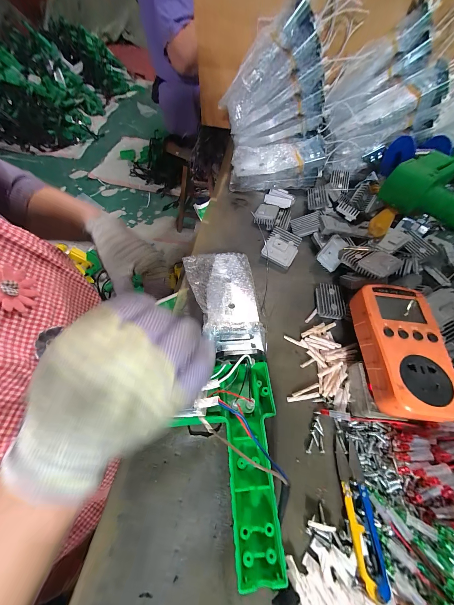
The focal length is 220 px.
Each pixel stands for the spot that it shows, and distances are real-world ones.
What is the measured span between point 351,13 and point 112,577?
745 mm

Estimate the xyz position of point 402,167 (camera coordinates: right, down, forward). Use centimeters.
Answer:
(23.4, -18.0, 29.8)

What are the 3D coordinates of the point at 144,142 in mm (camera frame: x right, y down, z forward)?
(-614, -1185, 1654)

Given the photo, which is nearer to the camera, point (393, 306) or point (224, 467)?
point (224, 467)

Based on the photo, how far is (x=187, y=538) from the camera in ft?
0.59

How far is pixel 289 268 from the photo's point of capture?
0.32m

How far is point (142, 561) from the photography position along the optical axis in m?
0.17

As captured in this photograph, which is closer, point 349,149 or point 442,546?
point 442,546

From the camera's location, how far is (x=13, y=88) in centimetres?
140.0

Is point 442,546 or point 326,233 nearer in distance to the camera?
point 442,546

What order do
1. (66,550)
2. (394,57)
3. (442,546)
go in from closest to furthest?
(442,546), (66,550), (394,57)

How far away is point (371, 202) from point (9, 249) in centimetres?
44.1

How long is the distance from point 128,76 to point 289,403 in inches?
111.49

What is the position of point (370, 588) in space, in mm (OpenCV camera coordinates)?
(105, 210, 164)

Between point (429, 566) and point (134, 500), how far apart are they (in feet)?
0.76

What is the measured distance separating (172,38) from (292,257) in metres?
0.79

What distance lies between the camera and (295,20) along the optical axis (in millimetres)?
317

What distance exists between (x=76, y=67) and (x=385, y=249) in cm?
258.1

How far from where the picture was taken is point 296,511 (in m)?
0.19

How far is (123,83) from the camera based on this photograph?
6.256 ft

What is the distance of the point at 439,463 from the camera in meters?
0.18

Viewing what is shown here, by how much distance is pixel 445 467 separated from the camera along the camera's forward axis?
0.595 feet

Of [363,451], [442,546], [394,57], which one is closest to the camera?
[442,546]
